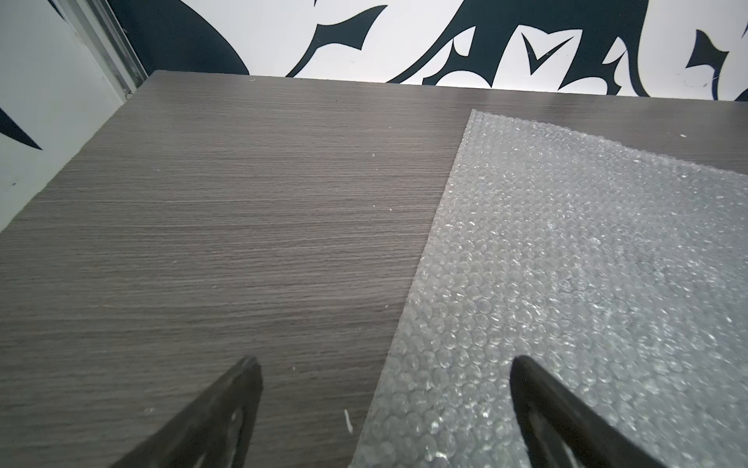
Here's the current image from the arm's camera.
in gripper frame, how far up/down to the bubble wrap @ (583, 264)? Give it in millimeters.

32 millimeters down

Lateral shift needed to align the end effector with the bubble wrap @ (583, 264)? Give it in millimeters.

160 millimeters right

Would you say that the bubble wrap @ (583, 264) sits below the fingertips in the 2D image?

no

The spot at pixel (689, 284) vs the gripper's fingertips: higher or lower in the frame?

higher

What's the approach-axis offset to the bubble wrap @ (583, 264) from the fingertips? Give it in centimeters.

approx. 11.0 centimeters

